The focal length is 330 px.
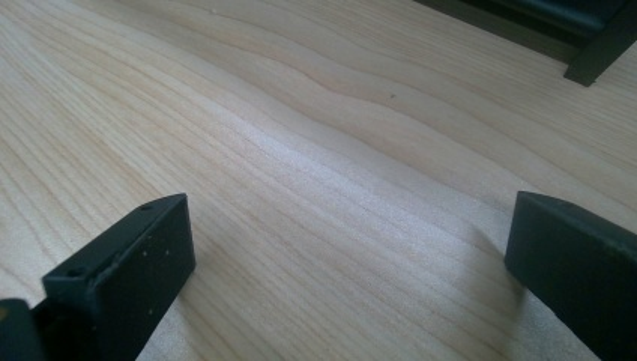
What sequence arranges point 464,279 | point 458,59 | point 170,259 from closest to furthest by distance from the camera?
point 170,259 → point 464,279 → point 458,59

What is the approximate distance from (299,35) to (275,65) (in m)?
0.02

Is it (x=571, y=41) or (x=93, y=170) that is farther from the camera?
(x=571, y=41)

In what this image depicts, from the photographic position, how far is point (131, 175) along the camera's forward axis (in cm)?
11.5

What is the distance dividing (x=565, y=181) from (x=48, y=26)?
0.23 meters

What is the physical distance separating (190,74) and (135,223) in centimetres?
9.0

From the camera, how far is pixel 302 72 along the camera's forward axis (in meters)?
0.14

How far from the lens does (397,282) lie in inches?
3.88

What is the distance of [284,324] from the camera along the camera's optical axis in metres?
0.09

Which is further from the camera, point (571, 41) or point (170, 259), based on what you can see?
point (571, 41)

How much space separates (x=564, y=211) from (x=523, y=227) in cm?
1.1

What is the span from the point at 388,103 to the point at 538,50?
0.08 m

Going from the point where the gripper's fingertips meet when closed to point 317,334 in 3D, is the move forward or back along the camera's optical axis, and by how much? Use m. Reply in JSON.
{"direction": "back", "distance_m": 0.021}

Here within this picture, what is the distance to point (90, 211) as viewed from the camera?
0.356 ft

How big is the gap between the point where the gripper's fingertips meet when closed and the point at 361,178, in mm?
10

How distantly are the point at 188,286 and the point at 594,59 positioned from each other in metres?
0.17

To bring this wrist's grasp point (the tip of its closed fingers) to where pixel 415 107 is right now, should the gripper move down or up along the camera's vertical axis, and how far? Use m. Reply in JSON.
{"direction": "up", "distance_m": 0.036}

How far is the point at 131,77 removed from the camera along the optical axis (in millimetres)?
137

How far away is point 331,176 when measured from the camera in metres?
0.12

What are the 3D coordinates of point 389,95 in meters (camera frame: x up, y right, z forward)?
(0.035, 0.029, 0.133)

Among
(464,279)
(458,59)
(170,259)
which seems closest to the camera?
(170,259)

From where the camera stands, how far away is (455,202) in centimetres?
11.1

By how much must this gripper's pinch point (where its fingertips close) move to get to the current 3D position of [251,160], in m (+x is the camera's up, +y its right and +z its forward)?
(0.014, -0.033, 0.006)

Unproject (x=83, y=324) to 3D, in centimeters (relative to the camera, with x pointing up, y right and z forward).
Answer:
(-2.3, -3.8, 5.3)

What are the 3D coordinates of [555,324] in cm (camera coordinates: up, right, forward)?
(-4.1, 6.8, 9.3)

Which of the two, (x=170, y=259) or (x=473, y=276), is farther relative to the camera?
(x=473, y=276)

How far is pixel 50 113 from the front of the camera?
12.8cm
